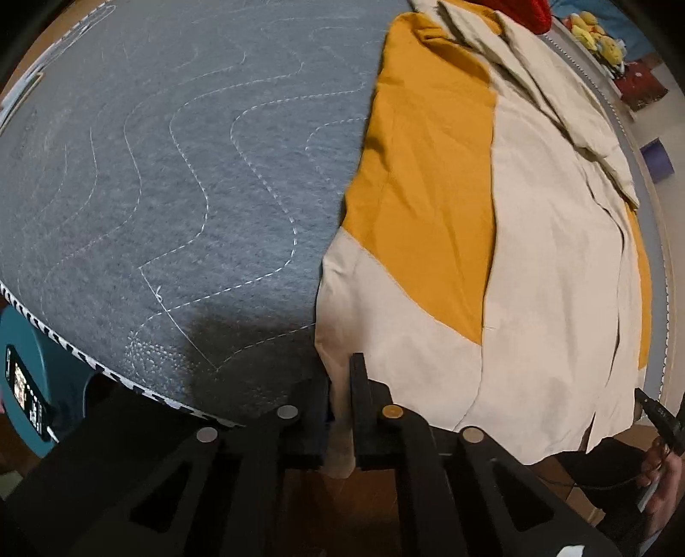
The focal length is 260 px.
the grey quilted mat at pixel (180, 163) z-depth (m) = 0.113
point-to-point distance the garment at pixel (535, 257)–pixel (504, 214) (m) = 0.042
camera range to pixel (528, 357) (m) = 0.143
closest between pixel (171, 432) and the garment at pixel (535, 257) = pixel (171, 432)
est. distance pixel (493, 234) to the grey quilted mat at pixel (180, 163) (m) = 0.196
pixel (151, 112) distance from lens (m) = 0.112
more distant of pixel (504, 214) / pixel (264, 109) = pixel (504, 214)
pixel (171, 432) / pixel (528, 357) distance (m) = 0.219
